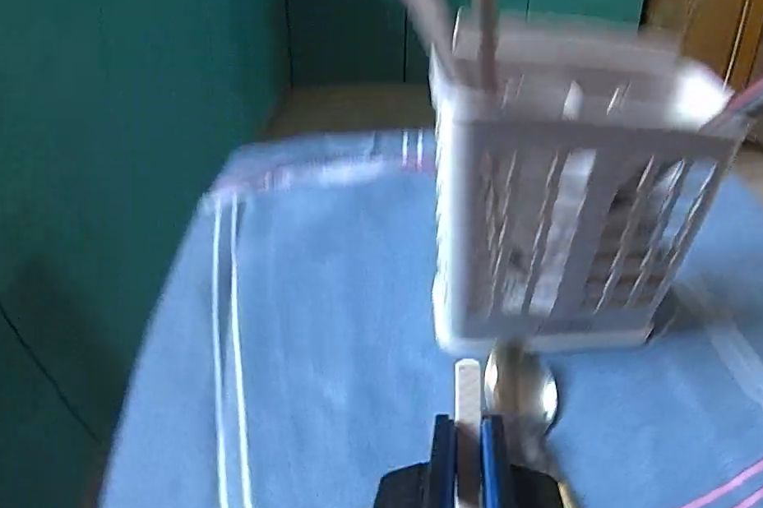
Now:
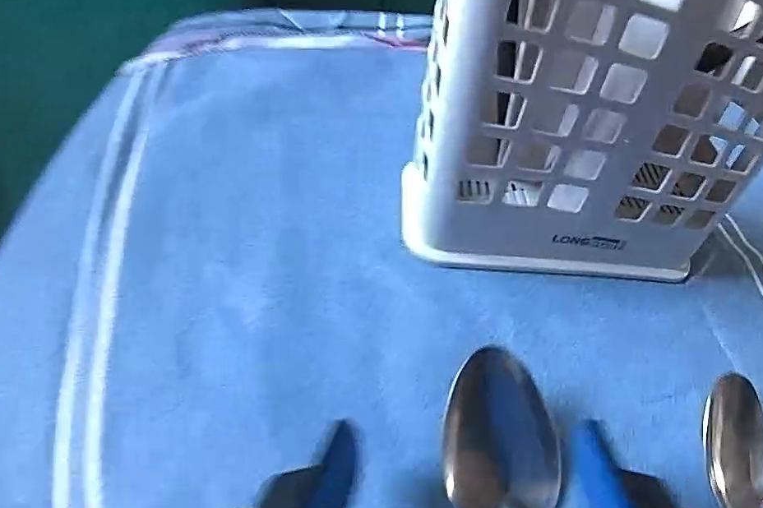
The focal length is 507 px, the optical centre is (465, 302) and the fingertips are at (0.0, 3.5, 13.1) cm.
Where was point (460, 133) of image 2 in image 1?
[461, 280]
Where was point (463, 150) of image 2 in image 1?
[465, 286]
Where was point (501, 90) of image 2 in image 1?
[483, 252]
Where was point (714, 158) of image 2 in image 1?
[642, 260]
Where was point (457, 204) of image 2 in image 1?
[468, 318]
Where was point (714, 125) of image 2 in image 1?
[636, 240]
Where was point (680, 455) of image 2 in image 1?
[635, 476]
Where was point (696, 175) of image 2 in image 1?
[631, 274]
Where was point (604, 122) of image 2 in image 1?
[555, 256]
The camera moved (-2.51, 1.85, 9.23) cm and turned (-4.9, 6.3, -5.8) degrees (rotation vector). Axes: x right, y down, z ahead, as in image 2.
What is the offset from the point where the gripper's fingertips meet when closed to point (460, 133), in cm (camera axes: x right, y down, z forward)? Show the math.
Same point in image 1: (461, 280)
Lens distortion: small
With the camera's turn undone = (461, 280) rotated by (4.9, -6.3, 5.8) degrees = (409, 233)
Disparity in y = 233 − 133 = 100 px
Pixels from centre = 233 − 302 = -69 px
Depth = (focal length × move down − pixels from centre × move ahead) / disparity = (507 × 1.85 − (-69) × 9.23) / 100 = (937.95 − (-636.87)) / 100 = 1574.82 / 100 = 15.7 cm
Right of the camera ≈ -0.2 cm
Down from the camera ≈ -5.5 cm
Offset = (right, down, depth) − fingertips = (-0.2, -5.5, 15.7) − (0.0, 3.5, 13.1) = (-0.2, -9.0, 2.6) cm
Would the fingertips close on that exact spot? no
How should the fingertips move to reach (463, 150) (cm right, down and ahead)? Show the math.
Same point in image 1: (465, 286)
Lens distortion: small
With the camera's turn undone = (465, 286) rotated by (4.9, -6.3, 5.8) degrees = (413, 239)
Disparity in y = 239 − 150 = 89 px
Pixels from centre = 239 − 302 = -63 px
Depth = (focal length × move down − pixels from centre × move ahead) / disparity = (507 × 1.85 − (-63) × 9.23) / 89 = (937.95 − (-581.49)) / 89 = 1519.44 / 89 = 17.1 cm
Right of the camera ≈ -0.1 cm
Down from the camera ≈ -5.3 cm
Offset = (right, down, depth) − fingertips = (-0.1, -5.3, 17.1) − (0.0, 3.5, 13.1) = (-0.1, -8.8, 4.0) cm
Would the fingertips close on that exact spot? no
